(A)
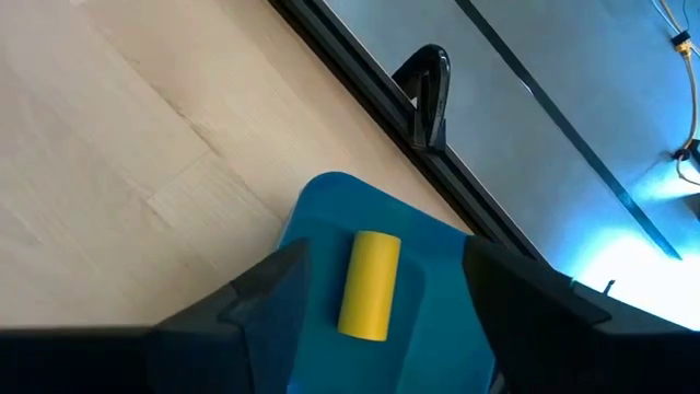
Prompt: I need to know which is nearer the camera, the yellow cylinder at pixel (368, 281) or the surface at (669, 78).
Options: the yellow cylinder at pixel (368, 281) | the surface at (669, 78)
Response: the yellow cylinder at pixel (368, 281)

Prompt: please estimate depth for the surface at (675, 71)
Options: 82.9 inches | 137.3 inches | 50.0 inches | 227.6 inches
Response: 82.9 inches

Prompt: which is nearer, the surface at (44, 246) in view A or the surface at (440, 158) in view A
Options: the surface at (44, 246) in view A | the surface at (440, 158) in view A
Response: the surface at (44, 246) in view A

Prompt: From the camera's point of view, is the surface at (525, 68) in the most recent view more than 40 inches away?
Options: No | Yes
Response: Yes

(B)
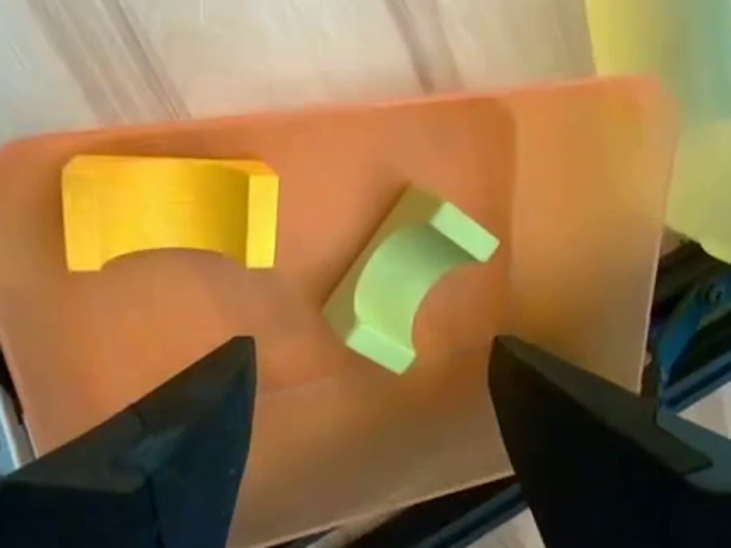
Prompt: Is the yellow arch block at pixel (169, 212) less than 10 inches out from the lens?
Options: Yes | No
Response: Yes

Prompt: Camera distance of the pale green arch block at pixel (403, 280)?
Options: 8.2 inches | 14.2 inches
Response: 8.2 inches

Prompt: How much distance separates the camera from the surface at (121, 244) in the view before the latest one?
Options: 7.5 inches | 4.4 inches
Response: 7.5 inches

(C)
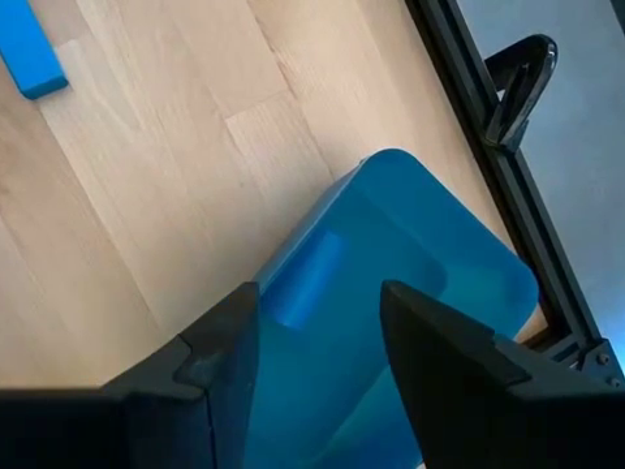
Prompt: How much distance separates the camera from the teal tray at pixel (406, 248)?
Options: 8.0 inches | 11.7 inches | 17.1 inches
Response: 11.7 inches

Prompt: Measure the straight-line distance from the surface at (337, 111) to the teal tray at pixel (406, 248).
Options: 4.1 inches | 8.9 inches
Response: 4.1 inches

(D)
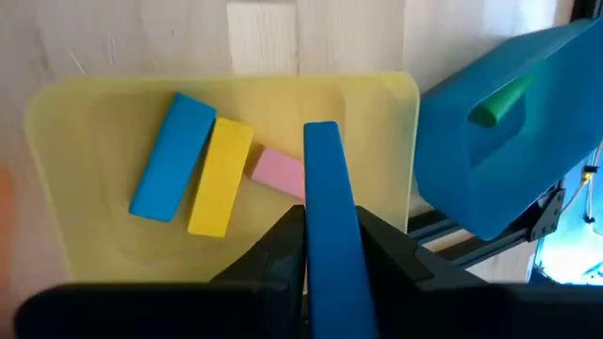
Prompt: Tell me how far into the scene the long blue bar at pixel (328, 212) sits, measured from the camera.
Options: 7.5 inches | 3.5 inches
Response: 3.5 inches

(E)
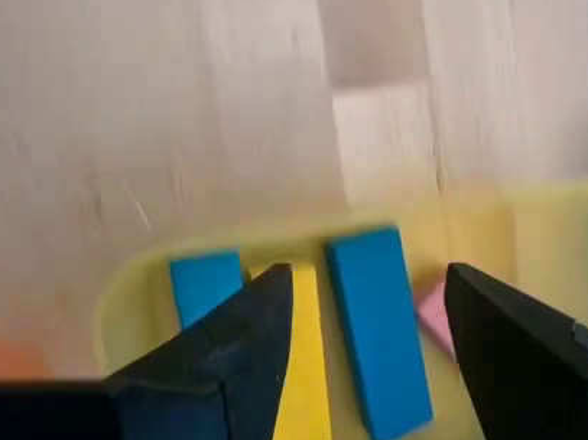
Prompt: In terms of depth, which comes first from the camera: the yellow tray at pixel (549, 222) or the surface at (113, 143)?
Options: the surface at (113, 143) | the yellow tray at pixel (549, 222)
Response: the surface at (113, 143)

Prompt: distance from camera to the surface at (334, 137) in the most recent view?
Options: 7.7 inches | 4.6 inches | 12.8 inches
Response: 7.7 inches

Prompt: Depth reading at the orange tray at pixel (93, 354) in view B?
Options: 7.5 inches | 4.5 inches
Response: 7.5 inches

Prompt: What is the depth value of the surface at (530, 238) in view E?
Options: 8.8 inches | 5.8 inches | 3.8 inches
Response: 8.8 inches

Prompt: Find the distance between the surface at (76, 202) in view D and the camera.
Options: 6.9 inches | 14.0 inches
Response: 6.9 inches

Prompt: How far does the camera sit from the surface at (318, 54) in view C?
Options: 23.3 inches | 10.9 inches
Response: 10.9 inches

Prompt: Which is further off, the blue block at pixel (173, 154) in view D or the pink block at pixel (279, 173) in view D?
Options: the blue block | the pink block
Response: the pink block

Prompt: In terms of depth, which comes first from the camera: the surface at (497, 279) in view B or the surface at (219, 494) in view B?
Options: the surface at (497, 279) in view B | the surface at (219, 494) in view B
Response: the surface at (219, 494) in view B

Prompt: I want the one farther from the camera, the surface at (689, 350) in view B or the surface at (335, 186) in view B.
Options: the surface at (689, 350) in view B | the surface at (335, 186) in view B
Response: the surface at (689, 350) in view B

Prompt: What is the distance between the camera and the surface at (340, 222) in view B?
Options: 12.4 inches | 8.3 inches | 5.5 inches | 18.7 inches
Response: 8.3 inches

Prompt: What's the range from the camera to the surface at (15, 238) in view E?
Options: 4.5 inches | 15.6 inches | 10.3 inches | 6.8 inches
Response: 6.8 inches

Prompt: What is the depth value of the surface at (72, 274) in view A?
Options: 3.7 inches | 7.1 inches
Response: 7.1 inches

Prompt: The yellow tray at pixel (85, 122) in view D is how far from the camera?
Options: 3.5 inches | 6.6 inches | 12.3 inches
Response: 6.6 inches

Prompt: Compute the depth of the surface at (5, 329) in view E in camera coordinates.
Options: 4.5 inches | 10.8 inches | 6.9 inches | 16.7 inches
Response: 6.9 inches

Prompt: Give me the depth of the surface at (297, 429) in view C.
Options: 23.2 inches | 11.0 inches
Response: 11.0 inches

